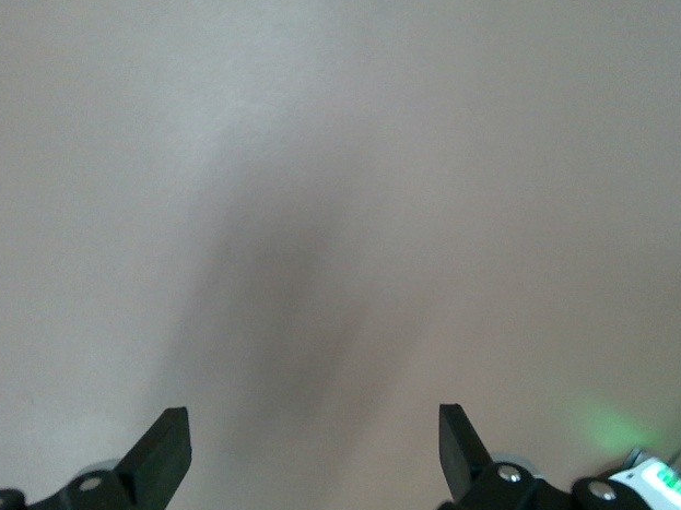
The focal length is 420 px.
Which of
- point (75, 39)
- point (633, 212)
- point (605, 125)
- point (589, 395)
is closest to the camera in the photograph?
point (75, 39)

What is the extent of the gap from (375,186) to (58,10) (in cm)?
29.7

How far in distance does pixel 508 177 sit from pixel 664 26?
0.736ft

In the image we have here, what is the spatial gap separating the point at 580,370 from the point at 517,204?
0.240 metres

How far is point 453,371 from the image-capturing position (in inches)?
19.15

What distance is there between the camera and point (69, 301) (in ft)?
1.267

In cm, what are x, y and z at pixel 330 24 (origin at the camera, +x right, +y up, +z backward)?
(-0.9, 20.5, -37.5)

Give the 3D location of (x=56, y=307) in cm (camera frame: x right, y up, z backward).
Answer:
(-25.9, -4.8, -38.5)

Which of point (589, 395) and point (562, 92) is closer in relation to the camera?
point (562, 92)

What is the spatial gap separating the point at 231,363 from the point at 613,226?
453 millimetres

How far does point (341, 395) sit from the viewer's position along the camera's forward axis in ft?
1.526

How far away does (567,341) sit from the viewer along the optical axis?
0.509 metres

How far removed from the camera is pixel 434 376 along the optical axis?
1.584 ft

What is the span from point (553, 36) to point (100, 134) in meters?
0.436

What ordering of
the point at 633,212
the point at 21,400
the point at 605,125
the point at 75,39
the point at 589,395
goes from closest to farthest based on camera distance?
1. the point at 75,39
2. the point at 21,400
3. the point at 605,125
4. the point at 633,212
5. the point at 589,395

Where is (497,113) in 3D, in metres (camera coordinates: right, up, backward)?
(0.159, 0.143, -0.424)

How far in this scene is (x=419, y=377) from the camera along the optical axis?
18.87 inches

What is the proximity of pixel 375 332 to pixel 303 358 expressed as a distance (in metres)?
0.082

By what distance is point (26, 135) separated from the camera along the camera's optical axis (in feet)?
1.146

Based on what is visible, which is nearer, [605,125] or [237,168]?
[237,168]

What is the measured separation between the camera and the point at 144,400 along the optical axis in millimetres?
422

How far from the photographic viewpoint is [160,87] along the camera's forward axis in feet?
1.183

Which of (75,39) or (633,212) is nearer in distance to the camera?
(75,39)
